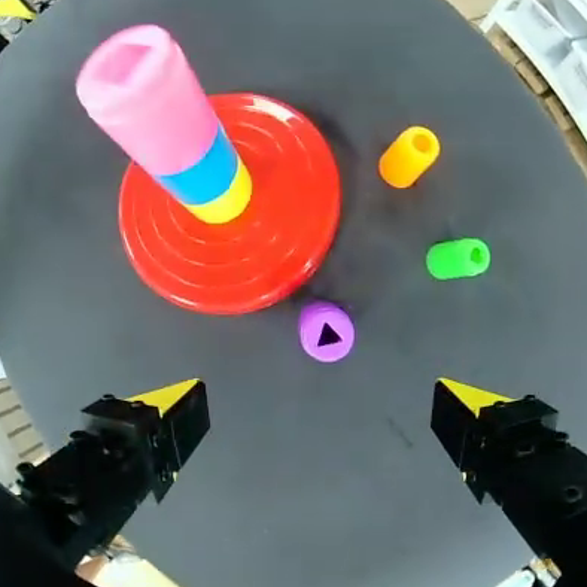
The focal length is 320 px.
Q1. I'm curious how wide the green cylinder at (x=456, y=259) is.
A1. 0.026 m.

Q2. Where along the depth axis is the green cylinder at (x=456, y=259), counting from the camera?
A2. 0.199 m.

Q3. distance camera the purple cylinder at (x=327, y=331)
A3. 0.181 m.

